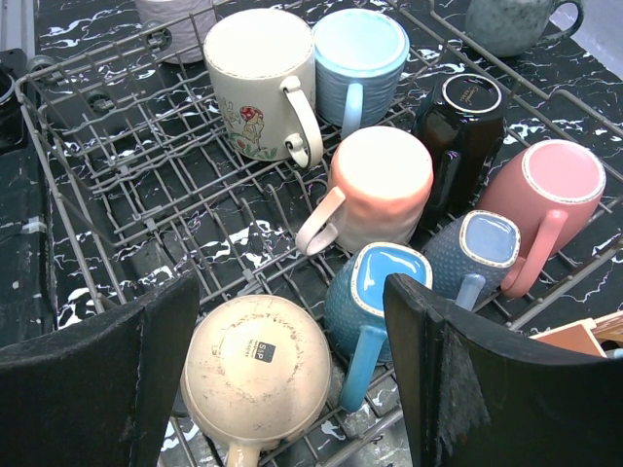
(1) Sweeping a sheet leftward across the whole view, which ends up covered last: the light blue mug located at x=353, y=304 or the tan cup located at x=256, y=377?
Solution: the tan cup
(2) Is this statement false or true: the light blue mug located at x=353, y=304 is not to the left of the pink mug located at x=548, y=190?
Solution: false
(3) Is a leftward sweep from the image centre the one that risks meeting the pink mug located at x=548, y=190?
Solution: no
